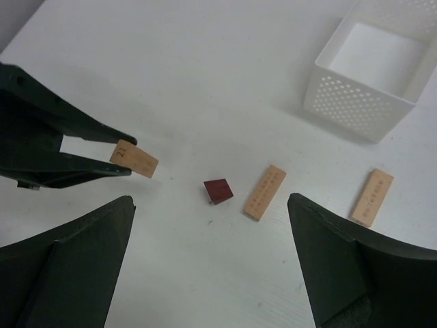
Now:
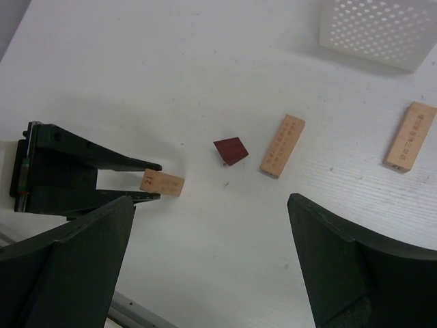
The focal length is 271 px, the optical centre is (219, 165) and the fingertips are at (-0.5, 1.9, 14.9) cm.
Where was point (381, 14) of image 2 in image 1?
[356, 97]
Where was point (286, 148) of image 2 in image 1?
[268, 195]
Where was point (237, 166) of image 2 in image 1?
[222, 206]
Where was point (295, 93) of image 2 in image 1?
[280, 146]
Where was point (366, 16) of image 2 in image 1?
[344, 95]
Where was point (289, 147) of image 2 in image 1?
[270, 194]
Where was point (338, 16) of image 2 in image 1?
[322, 90]
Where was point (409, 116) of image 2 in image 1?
[371, 180]
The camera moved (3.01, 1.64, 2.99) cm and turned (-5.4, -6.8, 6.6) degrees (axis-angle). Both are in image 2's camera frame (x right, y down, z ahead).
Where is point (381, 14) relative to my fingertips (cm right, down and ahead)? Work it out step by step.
Match in image 1: (356, 97)
Lens distortion: small
With the camera's turn undone = (356, 97) rotated by (5.4, 6.8, -6.6) degrees = (393, 44)
Shift in y = 44 - 14 = 30 px
Pixels from centre = 44 - 165 = -121 px
Depth = (focal length × move down - pixels from centre × move ahead) / shift = (271 × 1.64 - (-121) × 2.99) / 30 = (444.44 - (-361.79)) / 30 = 806.23 / 30 = 26.9 cm
Right of the camera ≈ 16.3 cm
Down from the camera ≈ -15.2 cm
Offset = (right, down, depth) - fingertips = (16.3, -15.2, 26.9) - (-0.5, 1.9, 14.9) = (16.8, -17.1, 12.0) cm
Is that point where the fingertips would close? no
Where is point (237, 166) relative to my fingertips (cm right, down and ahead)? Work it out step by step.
Match in image 1: (222, 206)
Lens distortion: small
With the camera's turn undone = (222, 206) rotated by (5.4, 6.8, -6.6) degrees = (257, 178)
Shift in x = 257 - 237 = 20 px
Pixels from centre = 257 - 219 = 38 px
Depth = (focal length × move right - pixels from centre × move ahead) / shift = (271 × 3.01 - 38 × 2.99) / 20 = (815.71 - 113.62) / 20 = 702.09 / 20 = 35.1 cm
Right of the camera = (x - centre x) × depth / focal length = (237 - 219) × 35.1 / 271 = 2.3 cm
Down from the camera = (y - centre y) × depth / focal length = (166 - 165) × 35.1 / 271 = 0.1 cm
Offset = (right, down, depth) - fingertips = (2.3, 0.1, 35.1) - (-0.5, 1.9, 14.9) = (2.8, -1.8, 20.2) cm
Is that point where the fingertips would close? no
